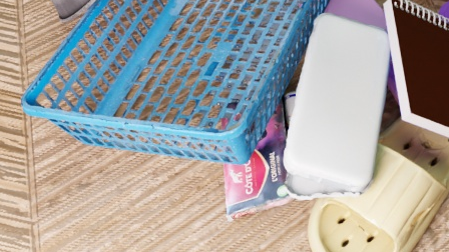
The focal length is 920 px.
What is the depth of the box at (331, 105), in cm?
95.2
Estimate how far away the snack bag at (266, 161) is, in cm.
98.4
